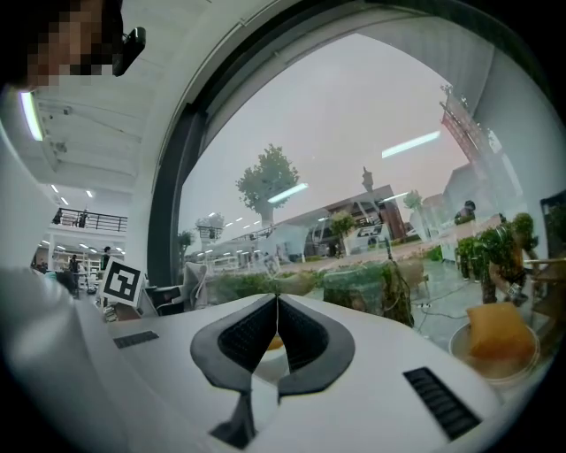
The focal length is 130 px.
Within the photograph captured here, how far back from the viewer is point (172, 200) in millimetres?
691

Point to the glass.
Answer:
(354, 142)

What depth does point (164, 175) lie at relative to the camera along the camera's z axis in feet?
2.200

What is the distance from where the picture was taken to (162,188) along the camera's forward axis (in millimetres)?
649

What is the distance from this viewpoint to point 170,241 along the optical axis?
636 mm

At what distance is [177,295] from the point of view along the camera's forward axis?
20.7 centimetres

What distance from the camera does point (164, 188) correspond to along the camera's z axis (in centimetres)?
65.8

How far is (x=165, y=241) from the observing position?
2.030ft
